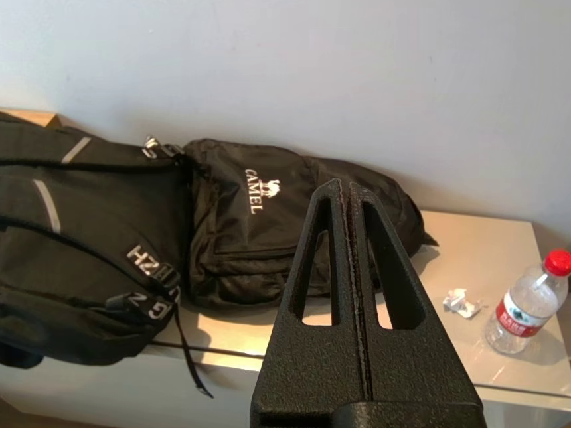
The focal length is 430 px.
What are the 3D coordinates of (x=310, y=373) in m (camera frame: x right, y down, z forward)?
(0.004, 0.028, 0.076)

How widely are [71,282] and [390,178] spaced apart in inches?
19.91

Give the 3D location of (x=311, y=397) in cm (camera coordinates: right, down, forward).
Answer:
(0.4, 3.1, 7.2)

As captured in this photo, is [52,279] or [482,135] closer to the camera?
[52,279]

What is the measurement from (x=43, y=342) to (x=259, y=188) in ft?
1.145

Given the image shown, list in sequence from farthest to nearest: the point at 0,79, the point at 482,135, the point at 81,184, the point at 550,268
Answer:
the point at 0,79 → the point at 482,135 → the point at 81,184 → the point at 550,268

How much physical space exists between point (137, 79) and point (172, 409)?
0.620m

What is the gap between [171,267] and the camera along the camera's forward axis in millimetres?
557

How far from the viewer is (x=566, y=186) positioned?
72.8 centimetres

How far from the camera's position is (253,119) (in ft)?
2.417

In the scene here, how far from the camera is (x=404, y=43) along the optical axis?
1.948 ft

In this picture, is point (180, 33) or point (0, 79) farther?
point (0, 79)

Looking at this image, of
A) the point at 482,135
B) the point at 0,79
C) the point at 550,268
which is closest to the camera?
the point at 550,268

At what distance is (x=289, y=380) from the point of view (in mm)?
75

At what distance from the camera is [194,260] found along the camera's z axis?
0.671 metres

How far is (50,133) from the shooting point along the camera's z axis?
0.629 meters

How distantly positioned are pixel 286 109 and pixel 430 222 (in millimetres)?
337

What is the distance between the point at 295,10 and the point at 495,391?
0.595 m

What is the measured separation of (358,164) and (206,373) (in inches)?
16.83

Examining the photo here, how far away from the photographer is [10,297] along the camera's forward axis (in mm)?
502

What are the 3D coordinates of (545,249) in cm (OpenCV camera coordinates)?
(53.1, 7.2, 85.1)

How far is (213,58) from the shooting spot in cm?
66.5

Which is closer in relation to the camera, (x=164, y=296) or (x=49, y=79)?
(x=164, y=296)
